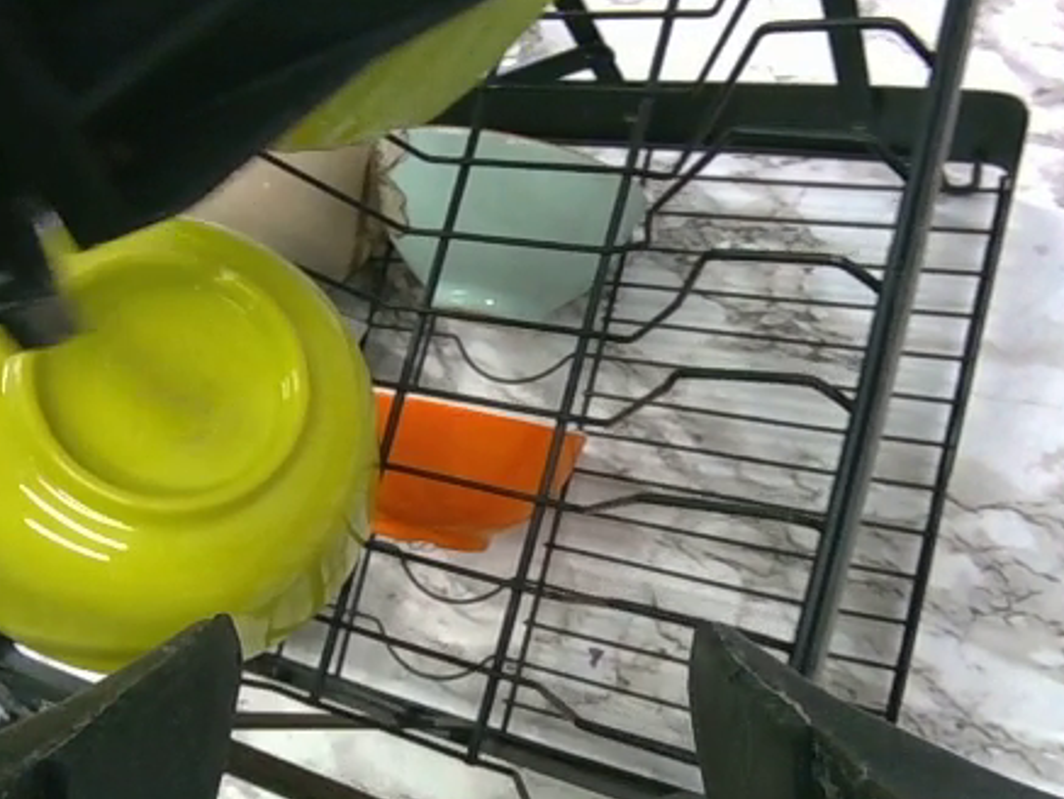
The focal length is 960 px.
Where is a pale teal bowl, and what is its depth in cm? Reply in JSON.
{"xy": [539, 203], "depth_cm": 36.5}
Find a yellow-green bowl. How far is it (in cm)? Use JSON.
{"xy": [127, 483], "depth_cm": 19.2}
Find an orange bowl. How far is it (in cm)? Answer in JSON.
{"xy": [478, 447], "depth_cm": 35.6}
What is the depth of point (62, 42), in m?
0.124
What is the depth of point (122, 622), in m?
0.199
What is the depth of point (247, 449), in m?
0.201
